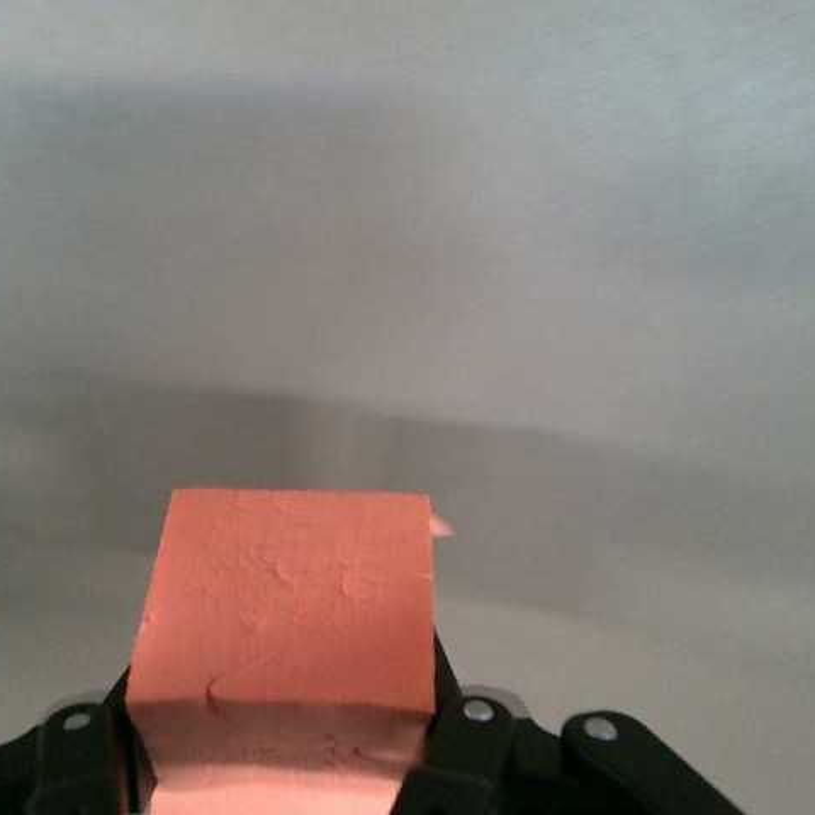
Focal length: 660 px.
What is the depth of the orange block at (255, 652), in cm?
13.3
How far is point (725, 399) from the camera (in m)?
0.221
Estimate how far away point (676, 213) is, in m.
0.199
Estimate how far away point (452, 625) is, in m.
0.275
